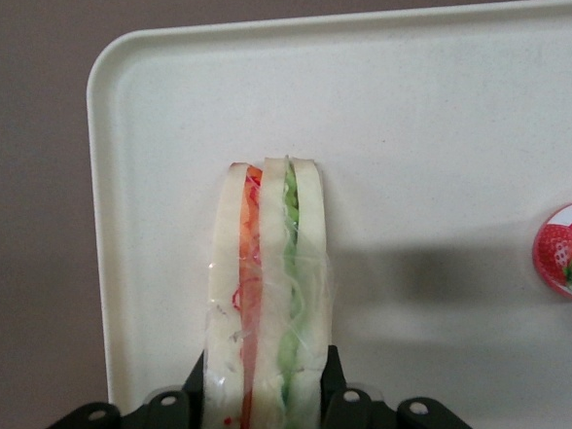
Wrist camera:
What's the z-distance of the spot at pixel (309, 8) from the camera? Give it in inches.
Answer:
roughly 7.8 in
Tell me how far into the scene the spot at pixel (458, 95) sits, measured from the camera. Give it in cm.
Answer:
roughly 18.8 cm
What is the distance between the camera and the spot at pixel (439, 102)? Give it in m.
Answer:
roughly 0.190 m
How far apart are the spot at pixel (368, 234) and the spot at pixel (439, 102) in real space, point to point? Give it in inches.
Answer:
roughly 3.0 in
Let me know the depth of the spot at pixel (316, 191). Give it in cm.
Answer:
roughly 16.6 cm
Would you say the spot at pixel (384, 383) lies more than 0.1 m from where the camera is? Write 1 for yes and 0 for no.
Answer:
1
